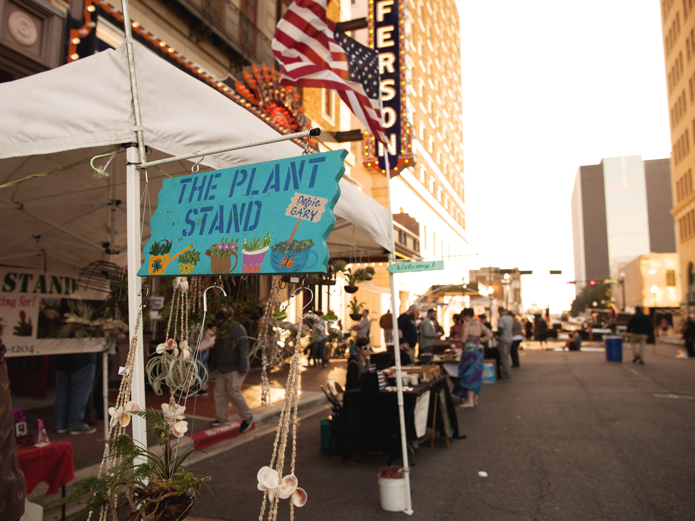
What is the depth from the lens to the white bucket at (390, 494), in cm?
437.9
